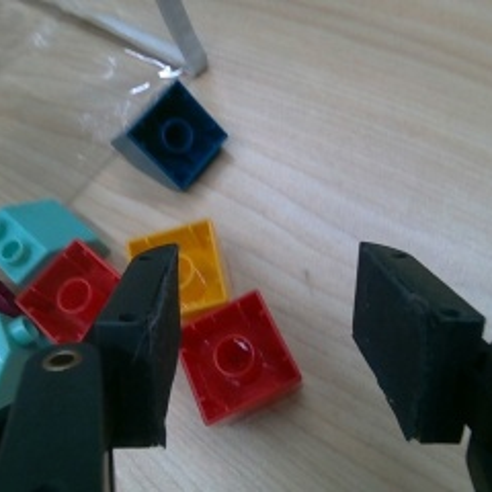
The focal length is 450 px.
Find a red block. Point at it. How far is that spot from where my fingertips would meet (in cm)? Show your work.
Where the fingertips would meet: at (266, 280), depth ≈ 11.2 cm
Red block: at (238, 363), depth ≈ 13.8 cm
Ahead = object depth - fingertip depth = 13.8 - 11.2 = 2.6 cm
Right of the fingertips ≈ -0.6 cm
Down from the fingertips ≈ 2.8 cm
Total distance = sqrt(ahead^2 + right^2 + down^2) = sqrt(2.6^2 + (-0.6)^2 + 2.8^2) = 3.9 cm
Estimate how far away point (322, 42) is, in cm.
21.2
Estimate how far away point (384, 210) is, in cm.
17.1
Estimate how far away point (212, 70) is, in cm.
21.7
